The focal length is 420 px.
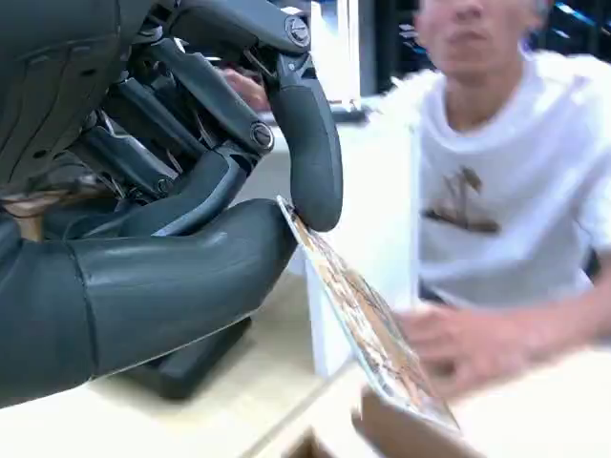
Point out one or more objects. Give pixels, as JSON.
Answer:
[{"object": "card", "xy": [367, 325]}]

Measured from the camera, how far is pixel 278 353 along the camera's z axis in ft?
1.544

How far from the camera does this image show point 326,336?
400 millimetres

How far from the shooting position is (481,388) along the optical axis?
0.404 meters

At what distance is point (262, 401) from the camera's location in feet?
1.308

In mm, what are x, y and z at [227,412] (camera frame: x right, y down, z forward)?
(-74, 174, 385)

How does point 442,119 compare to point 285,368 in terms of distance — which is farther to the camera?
point 442,119

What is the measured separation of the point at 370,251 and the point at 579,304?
0.231m

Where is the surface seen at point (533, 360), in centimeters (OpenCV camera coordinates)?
(22.5, 13.0, 42.3)

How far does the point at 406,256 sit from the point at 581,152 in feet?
0.897

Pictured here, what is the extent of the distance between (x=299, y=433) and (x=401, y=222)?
245 millimetres

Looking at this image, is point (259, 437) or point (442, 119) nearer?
point (259, 437)

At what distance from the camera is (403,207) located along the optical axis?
470 millimetres

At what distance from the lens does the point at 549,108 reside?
0.555 m

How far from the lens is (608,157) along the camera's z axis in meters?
0.530

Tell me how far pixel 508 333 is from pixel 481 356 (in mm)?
39

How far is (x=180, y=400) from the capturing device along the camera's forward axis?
0.401m

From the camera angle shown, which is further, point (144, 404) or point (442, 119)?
point (442, 119)
